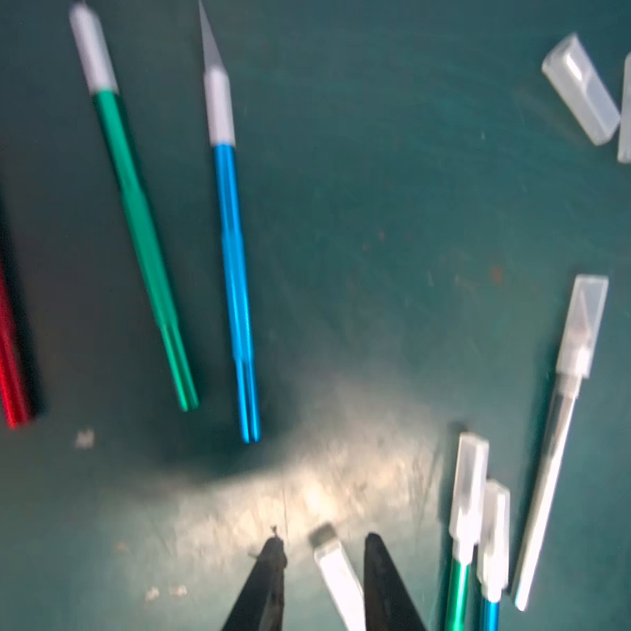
Do you disagree or agree: the gripper isn't to the left of the translucent whitish cap at 590,290 in the wrist camera image. Disagree.
For a person standing opposite the camera and facing it, which side of the thin blue pen-like knife at 215,73 is the translucent whitish cap at 590,290 on from their point of view, right or left? Left.
If you scatter-plot the objects' pixel coordinates on matplotlib's default y-up axes without inverting them, which of the translucent whitish cap at 590,290 or the thin blue pen-like knife at 215,73 is plotted lower? The thin blue pen-like knife.
